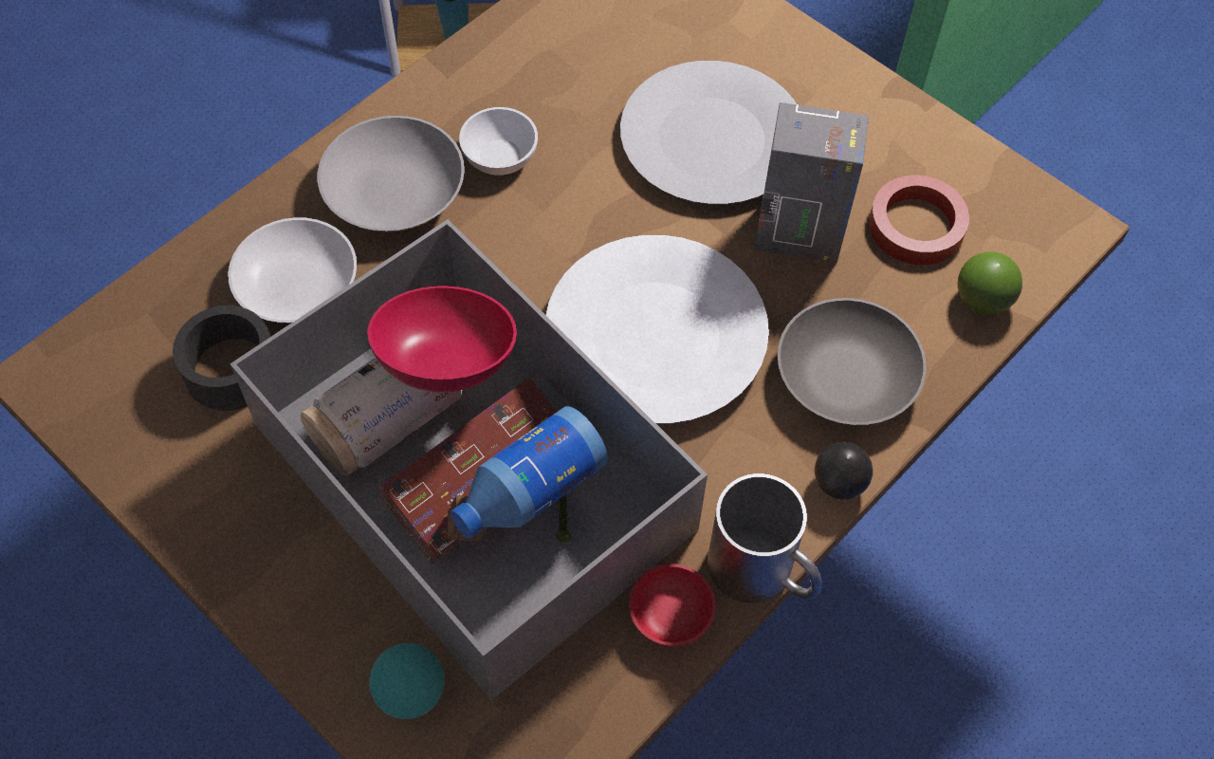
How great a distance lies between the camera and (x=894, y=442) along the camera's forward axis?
4.708ft

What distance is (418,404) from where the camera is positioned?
1376 millimetres

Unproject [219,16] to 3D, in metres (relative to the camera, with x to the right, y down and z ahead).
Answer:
(-0.729, -0.682, 2.660)

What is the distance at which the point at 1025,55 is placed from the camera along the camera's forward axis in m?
2.53

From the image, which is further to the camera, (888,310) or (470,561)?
(888,310)

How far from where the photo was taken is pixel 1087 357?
2301 millimetres

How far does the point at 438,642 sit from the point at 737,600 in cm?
28.4

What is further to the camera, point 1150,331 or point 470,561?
point 1150,331

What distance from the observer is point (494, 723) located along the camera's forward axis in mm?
1283

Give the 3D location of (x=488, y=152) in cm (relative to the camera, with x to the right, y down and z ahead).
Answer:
(-13.5, -25.9, 161.5)

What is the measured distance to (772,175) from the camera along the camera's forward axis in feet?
4.73

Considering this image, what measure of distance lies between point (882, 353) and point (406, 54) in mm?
1425

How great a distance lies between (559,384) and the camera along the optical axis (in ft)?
4.72

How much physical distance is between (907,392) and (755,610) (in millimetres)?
283

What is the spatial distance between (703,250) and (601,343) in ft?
0.51

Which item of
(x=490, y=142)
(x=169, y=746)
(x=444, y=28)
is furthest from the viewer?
(x=444, y=28)

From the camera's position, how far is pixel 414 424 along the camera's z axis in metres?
1.39
